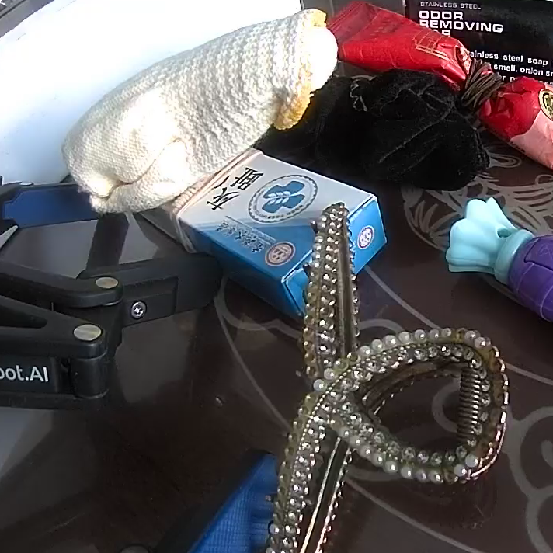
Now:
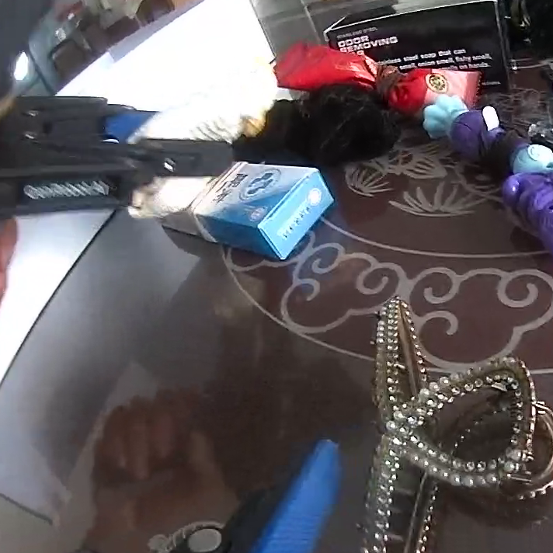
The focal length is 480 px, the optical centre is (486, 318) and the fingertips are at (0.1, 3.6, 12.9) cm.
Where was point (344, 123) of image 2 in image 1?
[420, 134]
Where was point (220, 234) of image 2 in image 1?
[207, 250]
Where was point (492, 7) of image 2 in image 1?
out of view
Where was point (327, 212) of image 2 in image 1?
[375, 260]
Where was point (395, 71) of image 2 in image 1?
[493, 71]
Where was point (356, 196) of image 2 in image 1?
[420, 245]
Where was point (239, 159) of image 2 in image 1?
[254, 148]
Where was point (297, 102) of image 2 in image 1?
[349, 83]
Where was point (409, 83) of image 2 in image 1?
[515, 96]
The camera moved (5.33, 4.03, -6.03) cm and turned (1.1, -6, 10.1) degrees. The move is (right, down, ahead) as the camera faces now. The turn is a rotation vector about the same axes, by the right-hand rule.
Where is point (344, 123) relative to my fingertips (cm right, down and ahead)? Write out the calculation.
Match in image 1: (420, 134)
Lens distortion: too large to triangulate
Depth by eye ≈ 21.2 cm
Right of the camera ≈ -6.9 cm
Down from the camera ≈ -9.5 cm
Offset = (right, down, depth) - fingertips = (-6.9, -9.5, 21.2) - (0.1, 3.6, 12.9) = (-7.0, -13.1, 8.3) cm
Between the fingers? no
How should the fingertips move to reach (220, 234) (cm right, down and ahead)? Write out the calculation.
Match in image 1: (207, 250)
Lens distortion: too large to triangulate
Depth by eye ≈ 21.1 cm
Right of the camera ≈ -13.3 cm
Down from the camera ≈ -4.2 cm
Offset = (right, down, depth) - fingertips = (-13.3, -4.2, 21.1) - (0.1, 3.6, 12.9) = (-13.4, -7.8, 8.2) cm
Between the fingers? no
